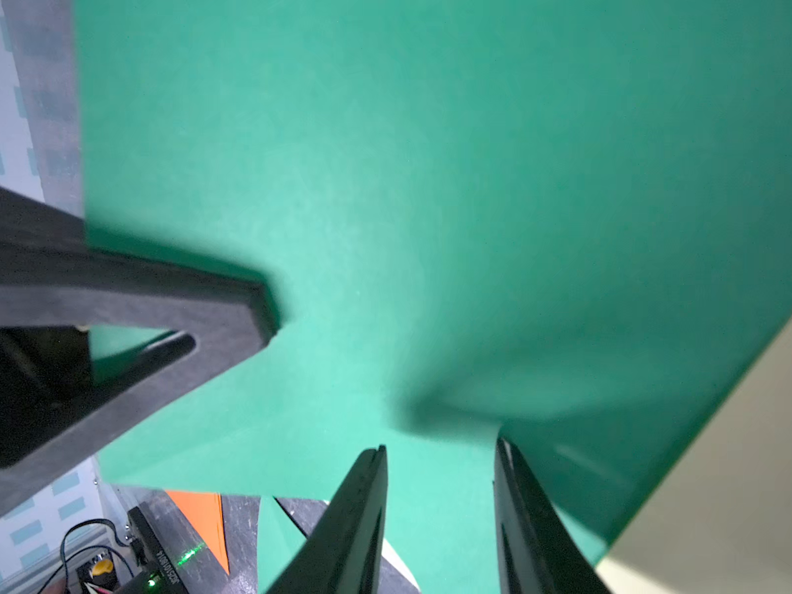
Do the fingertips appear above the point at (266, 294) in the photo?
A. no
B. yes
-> A.
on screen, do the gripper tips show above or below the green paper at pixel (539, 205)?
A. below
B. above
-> A.
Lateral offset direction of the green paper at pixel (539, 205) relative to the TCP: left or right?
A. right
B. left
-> A.
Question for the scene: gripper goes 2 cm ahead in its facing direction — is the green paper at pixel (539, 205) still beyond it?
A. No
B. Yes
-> A.
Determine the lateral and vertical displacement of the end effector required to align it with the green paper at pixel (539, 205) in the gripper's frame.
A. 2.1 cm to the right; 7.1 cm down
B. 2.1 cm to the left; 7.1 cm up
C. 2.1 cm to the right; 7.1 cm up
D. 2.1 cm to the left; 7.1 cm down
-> C.
